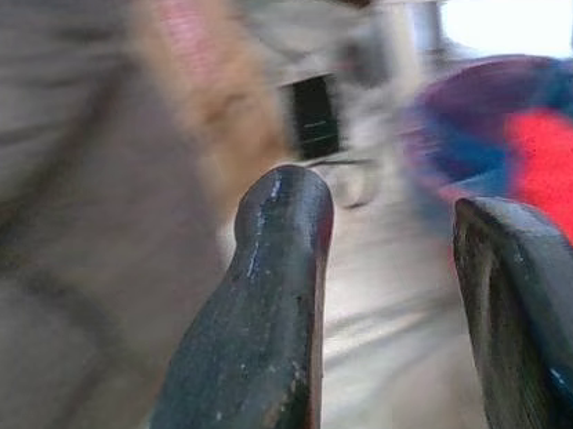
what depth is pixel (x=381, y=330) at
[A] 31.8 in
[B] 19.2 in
[A]
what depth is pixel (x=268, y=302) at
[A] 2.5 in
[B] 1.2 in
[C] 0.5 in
[A]
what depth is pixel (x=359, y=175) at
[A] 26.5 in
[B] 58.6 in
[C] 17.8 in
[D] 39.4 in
[D]
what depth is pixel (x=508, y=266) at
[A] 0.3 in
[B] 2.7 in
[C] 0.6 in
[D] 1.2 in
[B]
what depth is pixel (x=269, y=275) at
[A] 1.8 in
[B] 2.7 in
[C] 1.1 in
[B]
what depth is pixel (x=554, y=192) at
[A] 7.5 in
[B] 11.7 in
[B]
